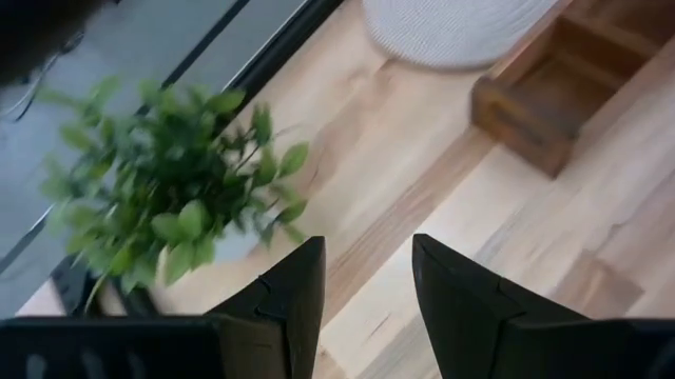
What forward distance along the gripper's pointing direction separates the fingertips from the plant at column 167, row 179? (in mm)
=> 111 mm.
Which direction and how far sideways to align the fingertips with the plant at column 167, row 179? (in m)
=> Left 0.121 m.
